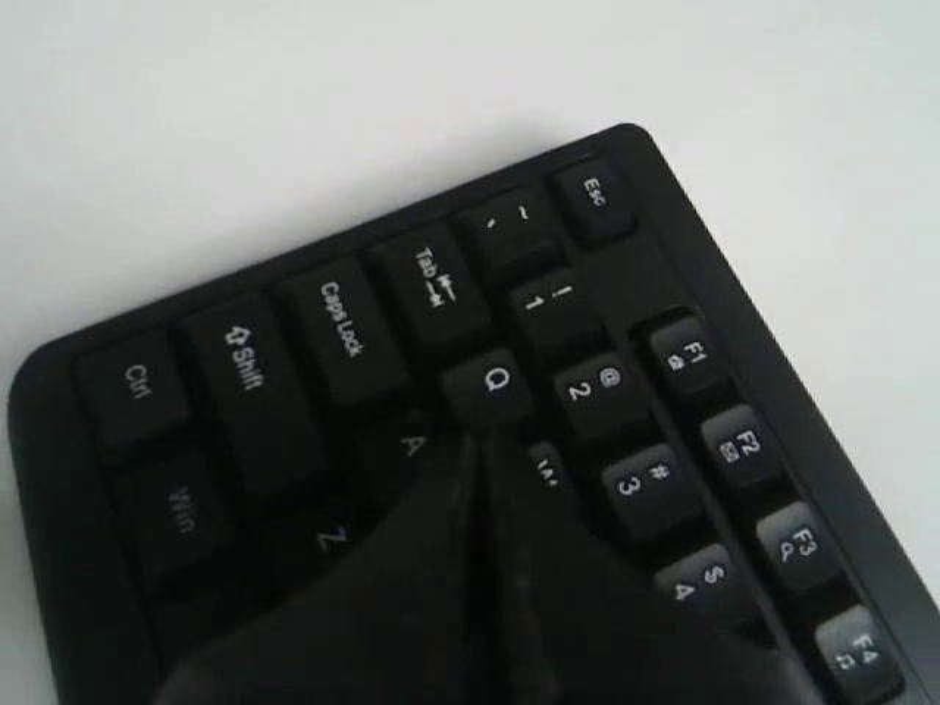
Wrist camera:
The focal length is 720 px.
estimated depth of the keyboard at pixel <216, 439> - 13 cm
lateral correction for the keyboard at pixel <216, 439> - left
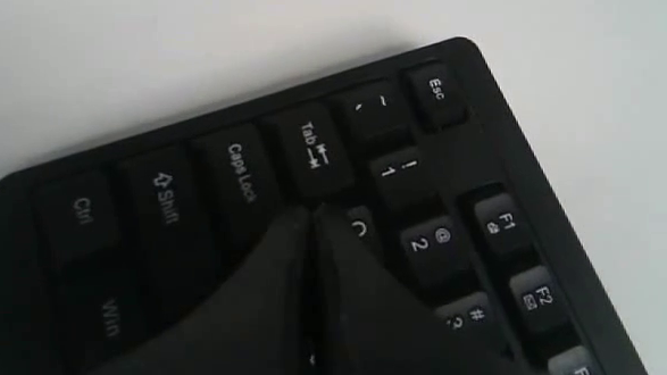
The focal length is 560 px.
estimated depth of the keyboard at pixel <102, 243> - 13 cm
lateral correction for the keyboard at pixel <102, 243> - left
